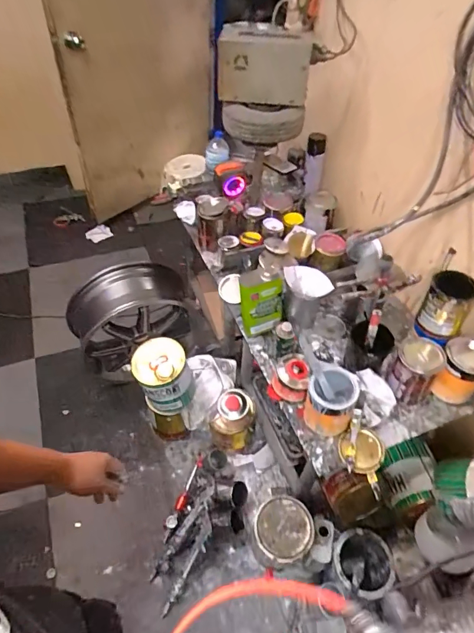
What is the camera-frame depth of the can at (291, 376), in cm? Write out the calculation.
Edge pixels: (290, 355), (290, 403)
Physical span across the view ≈ 12.0 cm
Apparent span = 403 - 355 = 48 px
Focal length ≈ 410 px
Depth = focal length × physical span / apparent span = 410 × 12.0 / 48 = 102.5 cm
